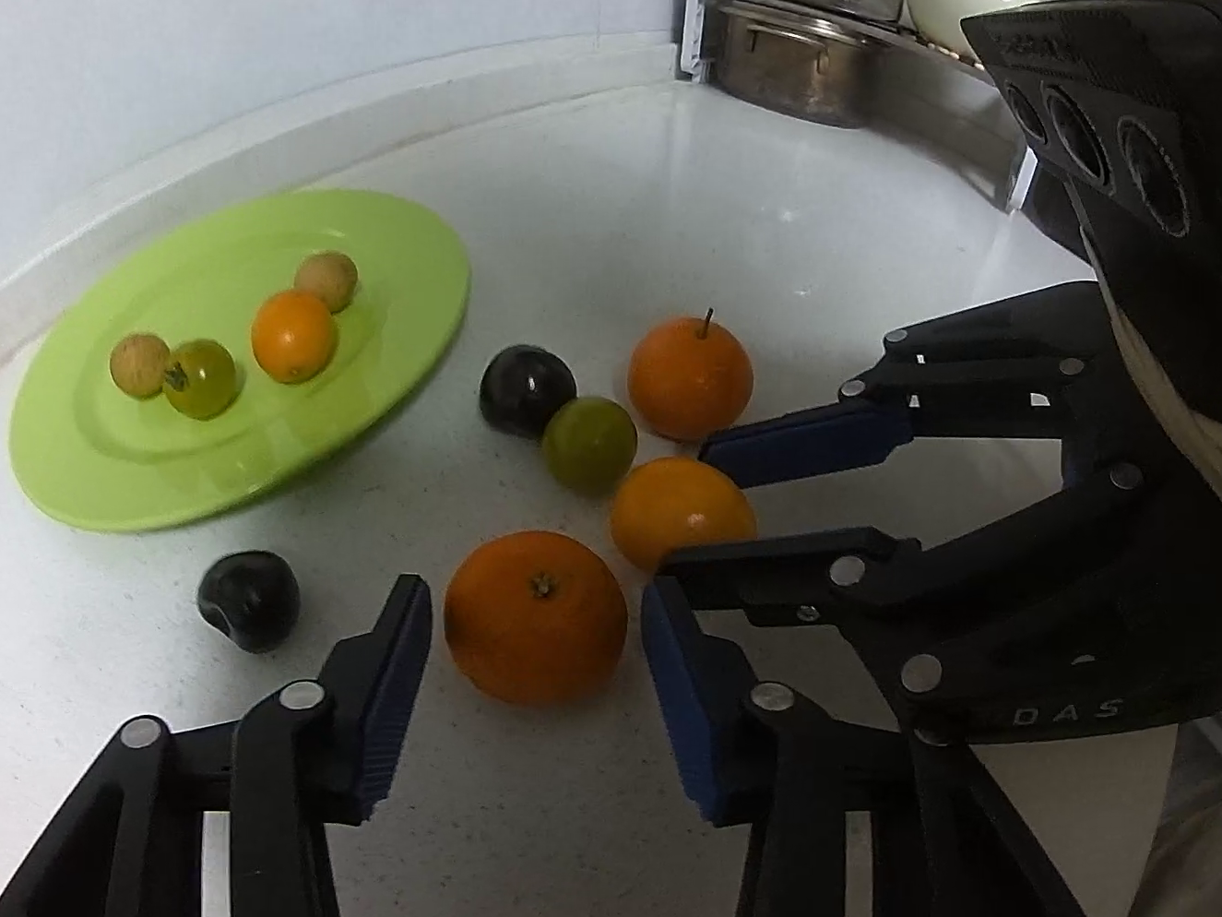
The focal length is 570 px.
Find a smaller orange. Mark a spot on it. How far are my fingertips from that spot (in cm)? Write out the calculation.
Where the fingertips would meet: pixel (534, 592), depth ≈ 13.1 cm
Smaller orange: pixel (675, 511), depth ≈ 12.8 cm
Forward = object depth - fingertip depth = 12.8 - 13.1 = -0.3 cm
Right of the fingertips ≈ 3.2 cm
Down from the fingertips ≈ -1.9 cm
Distance = √(forward² + right² + down²) = √((-0.3)² + 3.2² + (-1.9)²) = 3.7 cm
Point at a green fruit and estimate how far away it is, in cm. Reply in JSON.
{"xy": [589, 443], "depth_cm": 14.9}
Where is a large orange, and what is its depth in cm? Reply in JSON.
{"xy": [534, 616], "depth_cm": 10.7}
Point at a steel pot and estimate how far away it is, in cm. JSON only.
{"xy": [796, 63], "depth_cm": 41.6}
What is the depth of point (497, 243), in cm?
26.1
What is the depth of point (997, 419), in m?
0.102
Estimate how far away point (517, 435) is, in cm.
17.9
